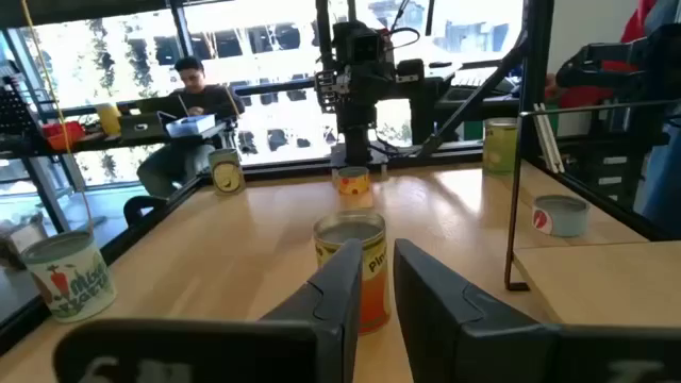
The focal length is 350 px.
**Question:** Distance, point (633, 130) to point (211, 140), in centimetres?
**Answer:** 216.6 cm.

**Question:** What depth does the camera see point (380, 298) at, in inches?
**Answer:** 12.6 in.

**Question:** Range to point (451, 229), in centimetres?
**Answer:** 48.2 cm.

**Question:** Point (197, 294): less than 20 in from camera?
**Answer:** Yes.

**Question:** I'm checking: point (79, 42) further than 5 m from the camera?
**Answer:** No.

